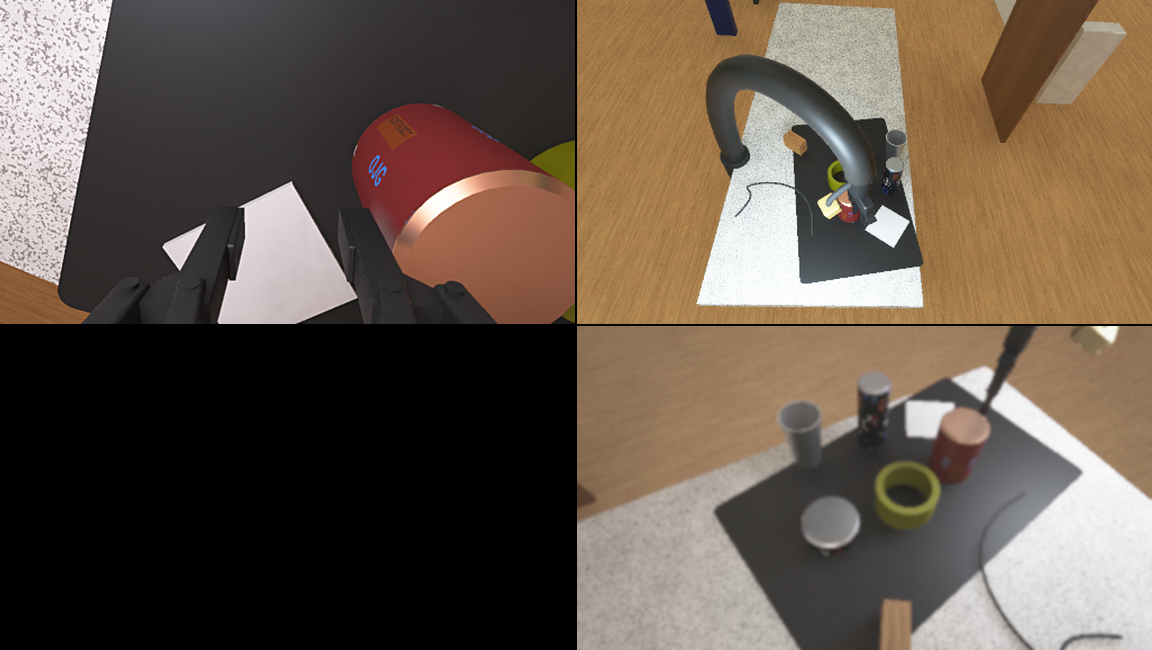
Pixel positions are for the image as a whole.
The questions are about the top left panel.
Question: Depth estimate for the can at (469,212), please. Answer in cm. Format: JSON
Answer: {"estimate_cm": 13.7}

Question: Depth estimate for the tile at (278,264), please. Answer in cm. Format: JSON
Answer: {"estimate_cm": 26.9}

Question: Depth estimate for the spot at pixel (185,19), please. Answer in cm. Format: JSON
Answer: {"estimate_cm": 22.0}

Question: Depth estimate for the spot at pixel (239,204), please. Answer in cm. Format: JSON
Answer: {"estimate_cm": 25.9}

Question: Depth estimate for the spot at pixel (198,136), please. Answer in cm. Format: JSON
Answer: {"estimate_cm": 24.3}

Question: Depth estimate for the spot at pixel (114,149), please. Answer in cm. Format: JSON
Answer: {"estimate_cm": 24.7}

